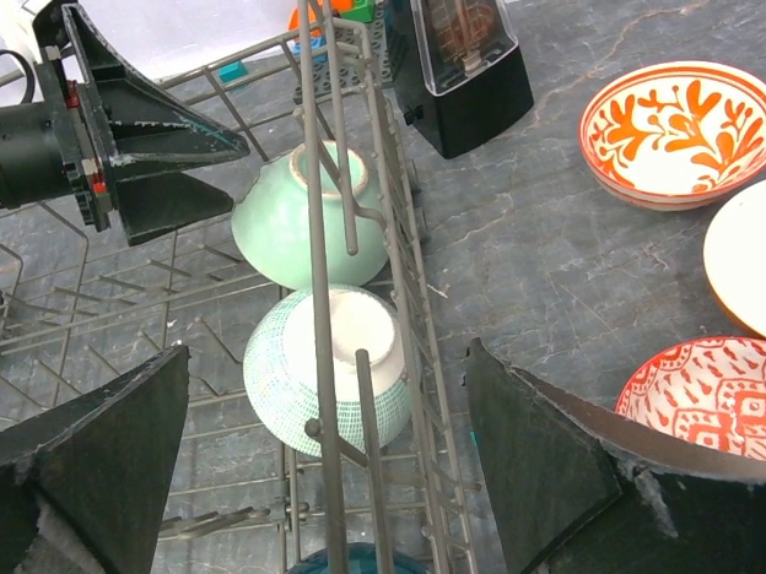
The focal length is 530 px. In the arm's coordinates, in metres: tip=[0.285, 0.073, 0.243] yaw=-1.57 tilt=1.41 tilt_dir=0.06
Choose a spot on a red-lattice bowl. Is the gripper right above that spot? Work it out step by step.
Red-lattice bowl: at (745, 397)
Going straight down, the gripper lands at: (455, 488)
Gap right in the image ≈ 0.166 m
Gap up in the image ≈ 0.036 m
Image right, in the arm's axes = (cos(yaw), sin(yaw)) = (cos(-1.57), sin(-1.57)) = (0.001, -1.000)
Image up, in the arm's axes = (-sin(yaw), cos(yaw)) = (1.000, 0.001)
Move = gap right × image right + gap up × image up = 0.166 × (0.001, -1.000) + 0.036 × (1.000, 0.001) = (0.036, -0.166) m
Target = tip + move = (0.285, 0.073) + (0.036, -0.166) = (0.321, -0.093) m
Length of the move = √(0.036² + (-0.166)²) = 0.170 m
Lined up (within 0.02 m)? 0.170 ≥ 0.02, so no
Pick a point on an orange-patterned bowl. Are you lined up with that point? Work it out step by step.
Orange-patterned bowl: at (680, 131)
Going straight down, the gripper lands at: (455, 488)
Gap right in the image ≈ 0.190 m
Gap up in the image ≈ 0.233 m
Image right, in the arm's axes = (cos(yaw), sin(yaw)) = (cos(-1.57), sin(-1.57)) = (0.001, -1.000)
Image up, in the arm's axes = (-sin(yaw), cos(yaw)) = (1.000, 0.001)
Move = gap right × image right + gap up × image up = 0.190 × (0.001, -1.000) + 0.233 × (1.000, 0.001) = (0.233, -0.190) m
Target = tip + move = (0.285, 0.073) + (0.233, -0.190) = (0.518, -0.117) m
Length of the move = √(0.233² + (-0.190)²) = 0.301 m
Lined up (within 0.02 m)? 0.301 ≥ 0.02, so no
